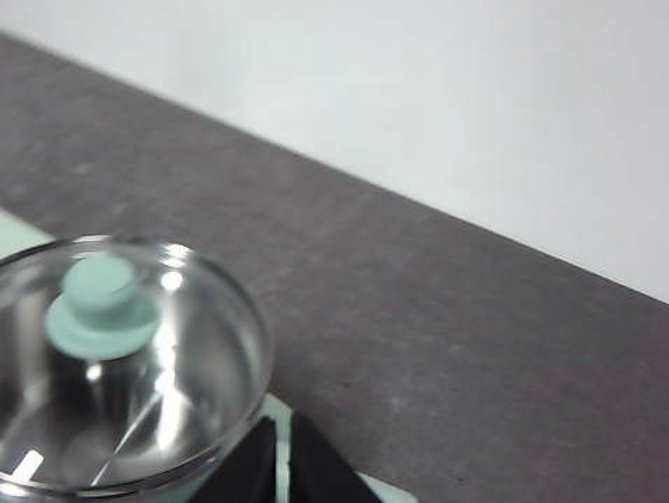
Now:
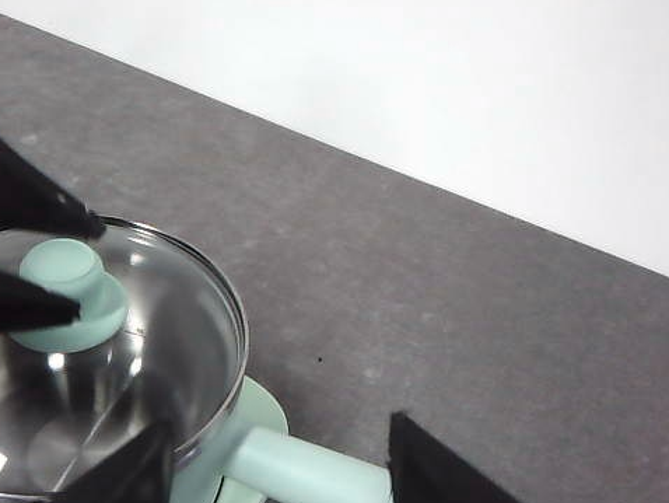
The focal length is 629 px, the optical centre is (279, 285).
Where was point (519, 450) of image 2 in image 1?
[544, 485]
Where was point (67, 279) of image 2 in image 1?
[105, 292]
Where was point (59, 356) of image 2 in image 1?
[96, 368]
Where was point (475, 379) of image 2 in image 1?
[501, 412]
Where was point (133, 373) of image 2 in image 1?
[163, 385]
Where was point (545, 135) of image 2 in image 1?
[579, 175]
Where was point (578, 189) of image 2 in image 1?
[613, 229]
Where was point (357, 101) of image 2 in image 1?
[393, 139]
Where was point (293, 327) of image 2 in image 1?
[321, 353]
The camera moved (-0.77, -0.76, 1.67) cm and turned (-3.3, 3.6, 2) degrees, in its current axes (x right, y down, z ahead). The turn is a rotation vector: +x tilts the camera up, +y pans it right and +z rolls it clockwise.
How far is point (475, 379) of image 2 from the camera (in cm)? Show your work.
Match in image 1: (501, 412)
Lens distortion: small
Corrected for the turn = (501, 412) rotated by (3.3, -3.6, -2) degrees = (459, 366)
Disparity in x = 459 − 475 = -16 px
Pixels from centre = 459 − 279 = 180 px
Depth = (focal length × move right − pixels from centre × move ahead) / disparity = (629 × (-0.77) − 180 × 1.67) / (-16) = (-484.33 − 300.6) / (-16) = -784.93 / (-16) = 49.1 cm
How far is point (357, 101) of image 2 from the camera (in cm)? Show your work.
Match in image 1: (393, 139)
Lens distortion: small
Corrected for the turn = (393, 139) rotated by (3.3, -3.6, -2) degrees = (348, 99)
Disparity in x = 348 − 357 = -9 px, too small to triangulate
Depth by eye ≈ 68.7 cm
